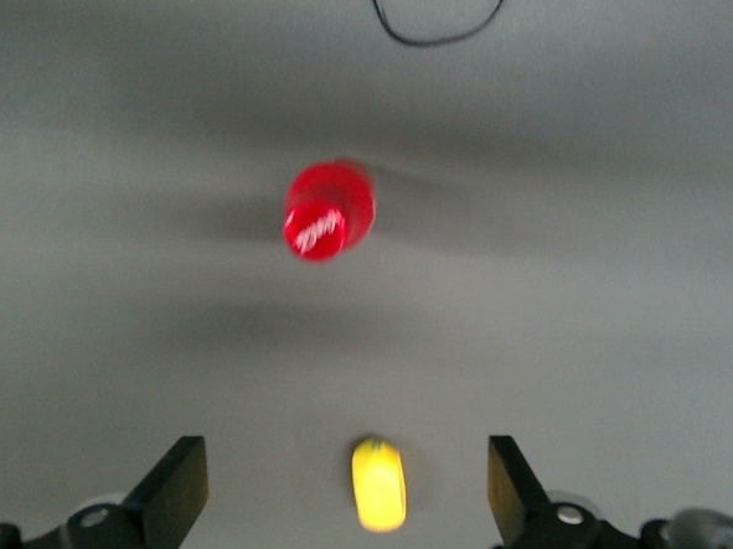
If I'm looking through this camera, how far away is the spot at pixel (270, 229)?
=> 382 mm
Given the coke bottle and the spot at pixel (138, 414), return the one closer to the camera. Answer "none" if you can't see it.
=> The coke bottle
